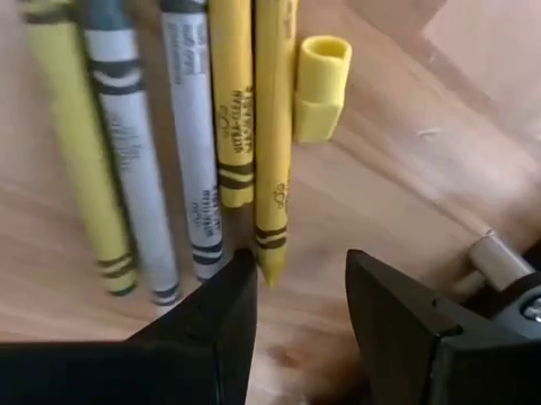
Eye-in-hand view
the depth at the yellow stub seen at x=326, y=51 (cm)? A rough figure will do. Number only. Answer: 8
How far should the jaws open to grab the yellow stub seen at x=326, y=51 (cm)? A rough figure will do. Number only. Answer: 1
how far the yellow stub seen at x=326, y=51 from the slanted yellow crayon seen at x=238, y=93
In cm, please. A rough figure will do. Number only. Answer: 2
